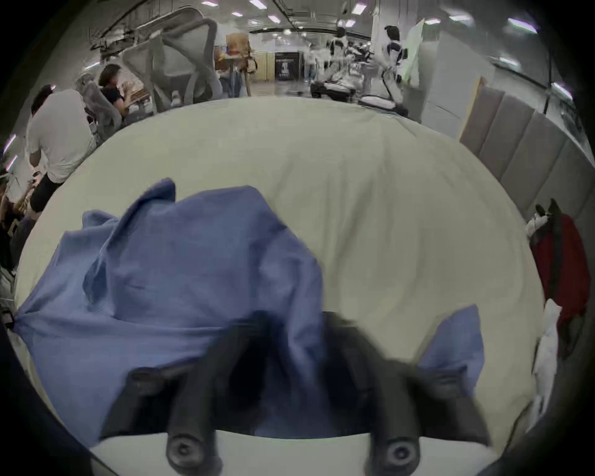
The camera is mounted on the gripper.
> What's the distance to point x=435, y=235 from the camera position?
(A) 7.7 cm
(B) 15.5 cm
(B)
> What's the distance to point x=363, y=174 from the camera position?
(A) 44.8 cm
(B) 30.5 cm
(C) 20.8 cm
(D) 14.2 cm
(C)
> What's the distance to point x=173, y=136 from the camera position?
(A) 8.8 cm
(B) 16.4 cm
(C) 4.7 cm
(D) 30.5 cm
(D)
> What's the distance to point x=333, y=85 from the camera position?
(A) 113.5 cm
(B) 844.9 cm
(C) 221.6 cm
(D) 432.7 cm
(C)
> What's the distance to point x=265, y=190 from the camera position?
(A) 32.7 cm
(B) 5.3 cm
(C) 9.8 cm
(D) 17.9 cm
(D)
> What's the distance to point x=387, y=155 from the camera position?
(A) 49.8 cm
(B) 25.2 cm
(B)
